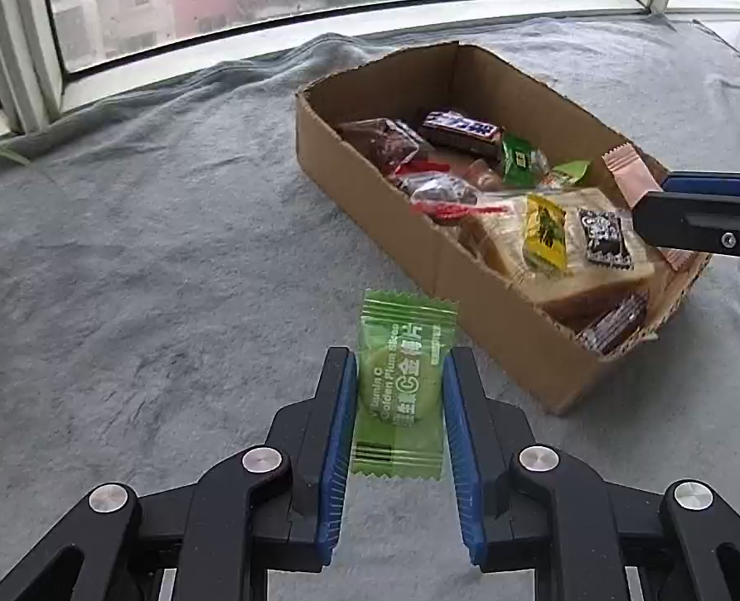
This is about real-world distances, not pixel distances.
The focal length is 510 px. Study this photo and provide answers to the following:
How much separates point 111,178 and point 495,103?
1.031 ft

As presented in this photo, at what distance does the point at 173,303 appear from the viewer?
11.31 inches

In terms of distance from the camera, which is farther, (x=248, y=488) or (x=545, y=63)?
(x=545, y=63)

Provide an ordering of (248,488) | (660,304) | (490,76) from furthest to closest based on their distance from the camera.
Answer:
(490,76), (660,304), (248,488)

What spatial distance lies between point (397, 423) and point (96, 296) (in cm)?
24.2

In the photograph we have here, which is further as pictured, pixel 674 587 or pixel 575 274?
pixel 575 274

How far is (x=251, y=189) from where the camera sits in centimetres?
34.7

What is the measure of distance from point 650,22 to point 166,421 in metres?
0.862

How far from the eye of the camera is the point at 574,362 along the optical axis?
225 millimetres

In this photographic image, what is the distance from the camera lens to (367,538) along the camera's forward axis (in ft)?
0.728

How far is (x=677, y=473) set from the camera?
24.1 cm

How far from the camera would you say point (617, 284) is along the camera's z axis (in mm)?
272

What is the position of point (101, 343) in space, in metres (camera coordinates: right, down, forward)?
(-0.155, 0.029, 0.266)

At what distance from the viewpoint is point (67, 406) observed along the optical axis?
0.242 metres

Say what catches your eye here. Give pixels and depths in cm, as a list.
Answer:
- grey towel [119,261]: 30.2 cm
- cardboard box [375,211]: 29.8 cm

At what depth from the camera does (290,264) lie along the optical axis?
1.024 feet

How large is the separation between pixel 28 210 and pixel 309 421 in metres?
0.345

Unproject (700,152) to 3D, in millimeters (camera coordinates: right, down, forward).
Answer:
(343, -144, 431)
